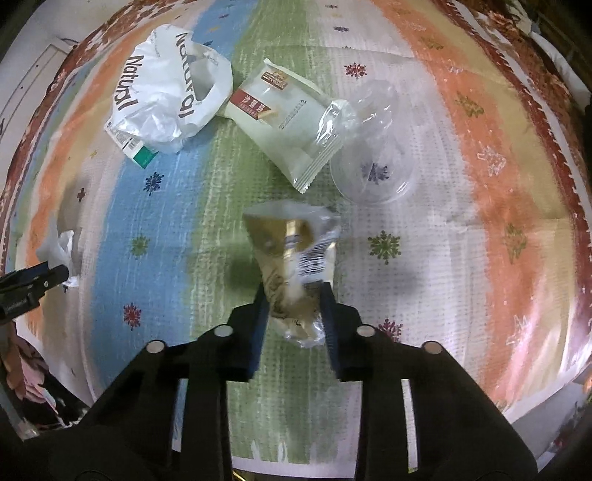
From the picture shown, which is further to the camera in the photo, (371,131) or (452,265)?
(371,131)

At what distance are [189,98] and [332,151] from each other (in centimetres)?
11.5

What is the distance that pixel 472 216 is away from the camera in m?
0.14

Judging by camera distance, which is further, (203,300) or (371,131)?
(371,131)

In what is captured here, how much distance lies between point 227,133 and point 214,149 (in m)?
0.02

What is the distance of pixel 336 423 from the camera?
11.5 cm

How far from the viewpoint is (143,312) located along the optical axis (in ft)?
0.47

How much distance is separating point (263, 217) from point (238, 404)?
0.431ft

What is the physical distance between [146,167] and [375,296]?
0.23 meters

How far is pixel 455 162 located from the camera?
0.15 m

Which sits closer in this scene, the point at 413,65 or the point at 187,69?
the point at 187,69

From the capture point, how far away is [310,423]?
11.6 cm

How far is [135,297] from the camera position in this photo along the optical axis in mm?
148

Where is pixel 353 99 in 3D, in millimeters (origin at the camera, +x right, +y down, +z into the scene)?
(54, -121, 174)

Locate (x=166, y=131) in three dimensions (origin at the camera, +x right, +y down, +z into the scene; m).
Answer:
(-0.089, -0.072, 0.130)

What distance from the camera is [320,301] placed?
0.10 metres

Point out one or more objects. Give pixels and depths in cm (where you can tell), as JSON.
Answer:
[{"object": "cream snack packet", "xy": [285, 122], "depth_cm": 14.9}, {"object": "clear plastic cup", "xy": [374, 159]}, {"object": "tissue", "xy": [59, 252]}]

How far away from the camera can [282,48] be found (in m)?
0.20
